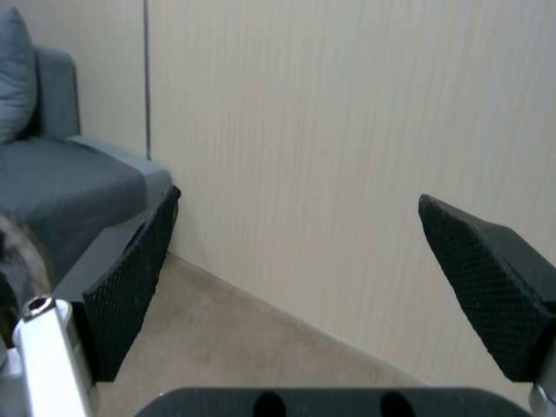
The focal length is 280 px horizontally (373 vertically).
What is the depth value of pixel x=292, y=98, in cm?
roughly 84.5cm
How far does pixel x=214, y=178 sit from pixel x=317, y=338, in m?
roughly 0.543m
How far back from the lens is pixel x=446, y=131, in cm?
roughly 69.4cm
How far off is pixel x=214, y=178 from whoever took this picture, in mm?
roughly 1023mm
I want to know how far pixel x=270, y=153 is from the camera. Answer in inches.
roughly 35.8in
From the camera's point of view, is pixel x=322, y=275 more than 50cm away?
yes
